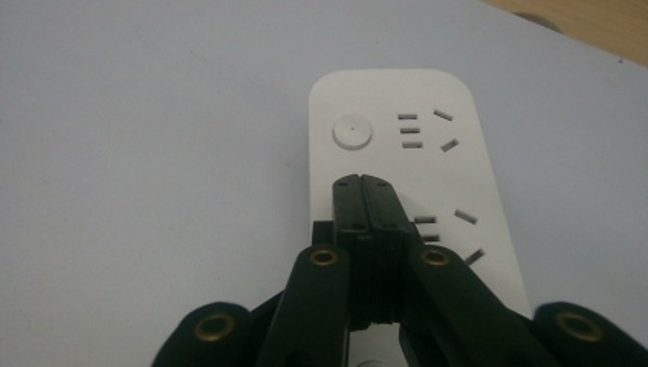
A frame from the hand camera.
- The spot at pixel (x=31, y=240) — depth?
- 0.137m
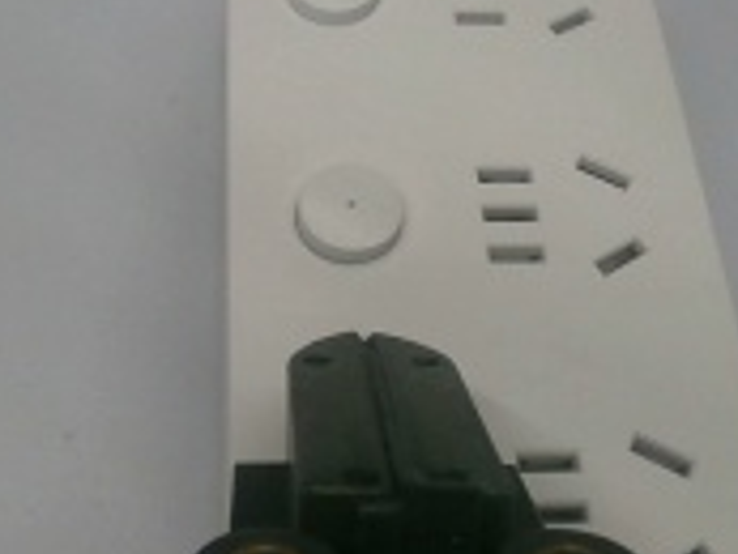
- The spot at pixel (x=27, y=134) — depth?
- 0.165m
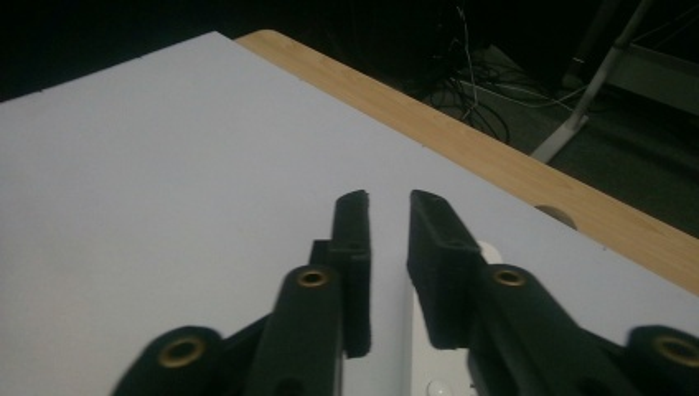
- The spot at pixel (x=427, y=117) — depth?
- 0.473m
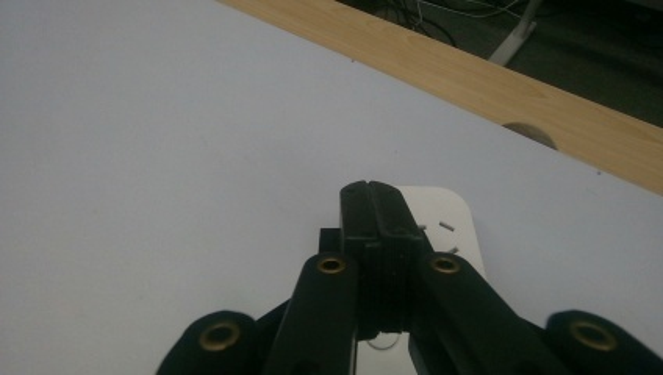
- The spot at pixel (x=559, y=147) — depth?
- 0.265m
